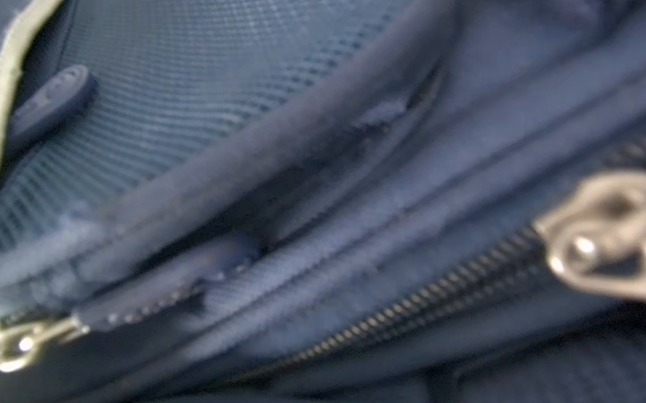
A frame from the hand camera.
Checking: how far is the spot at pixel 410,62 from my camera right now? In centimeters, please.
Approximately 5.3cm.
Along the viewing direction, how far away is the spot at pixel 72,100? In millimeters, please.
Approximately 74mm.
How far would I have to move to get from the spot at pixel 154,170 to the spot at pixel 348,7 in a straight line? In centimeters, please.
Approximately 4.1cm.
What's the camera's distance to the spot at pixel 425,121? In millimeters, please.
Approximately 56mm.
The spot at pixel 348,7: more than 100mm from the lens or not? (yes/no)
No.
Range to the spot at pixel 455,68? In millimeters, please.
Approximately 56mm.
